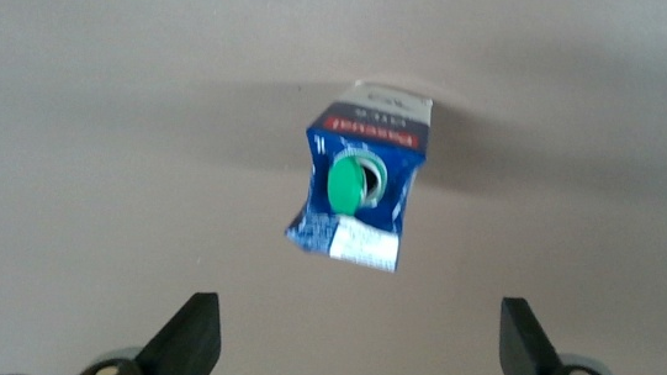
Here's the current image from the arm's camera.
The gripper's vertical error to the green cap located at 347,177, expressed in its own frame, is 1.3 inches up.
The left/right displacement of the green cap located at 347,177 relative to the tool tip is 0.6 inches left.
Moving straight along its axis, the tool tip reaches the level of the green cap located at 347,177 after 4.2 inches.
